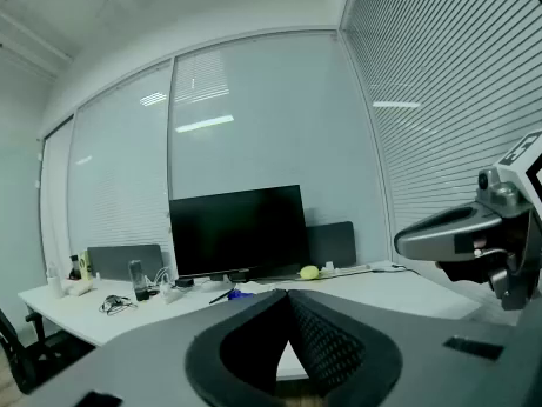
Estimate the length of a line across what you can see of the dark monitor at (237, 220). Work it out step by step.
Real size ≈ 34.8 cm
Edge pixels: (234, 193), (243, 269)
Apparent size = √((243 - 234)² + (269 - 193)²) = 77 px
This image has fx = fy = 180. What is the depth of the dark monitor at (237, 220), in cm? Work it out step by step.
Distance = focal length × real size / apparent size = 180 × 34.8 / 77 = 81.4 cm
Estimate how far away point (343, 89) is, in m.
1.006
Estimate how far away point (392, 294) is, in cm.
54.0
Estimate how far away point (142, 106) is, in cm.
104.6
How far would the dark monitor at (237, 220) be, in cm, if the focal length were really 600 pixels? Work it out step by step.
Distance = focal length × real size / apparent size = 600 × 34.8 / 77 = 271.2 cm
